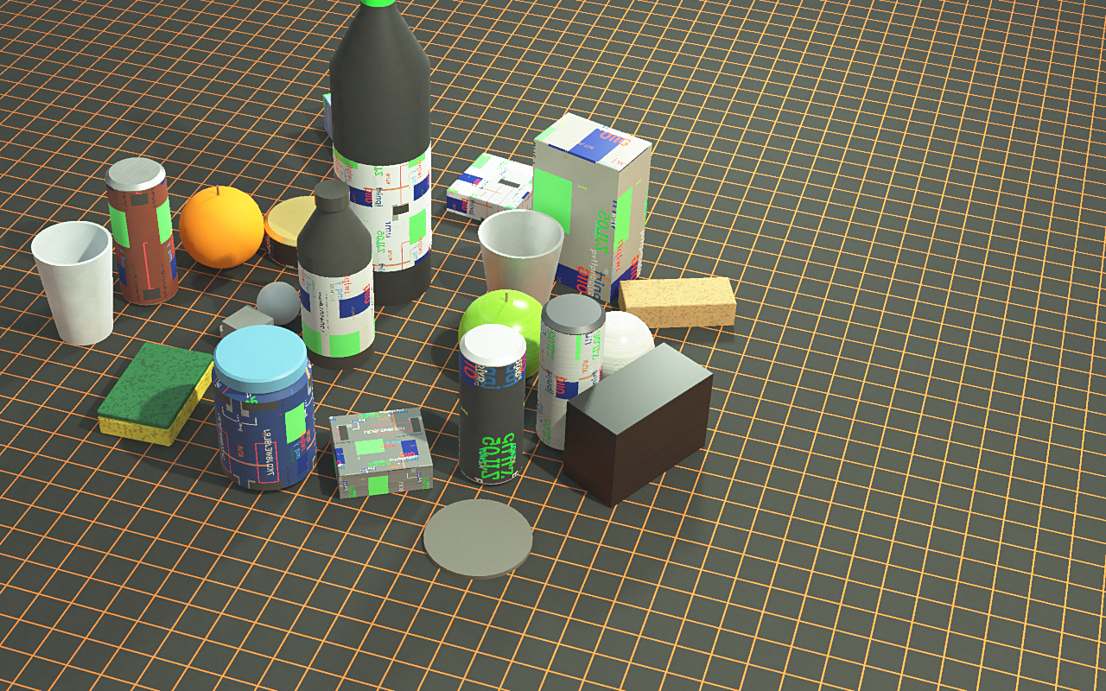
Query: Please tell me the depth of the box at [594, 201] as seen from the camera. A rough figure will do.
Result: Roughly 5 ft from the viewpoint.
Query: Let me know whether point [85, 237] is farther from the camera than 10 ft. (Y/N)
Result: N
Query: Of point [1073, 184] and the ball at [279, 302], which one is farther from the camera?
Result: It's point [1073, 184].
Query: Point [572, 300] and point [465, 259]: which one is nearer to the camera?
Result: Point [572, 300] is closest.
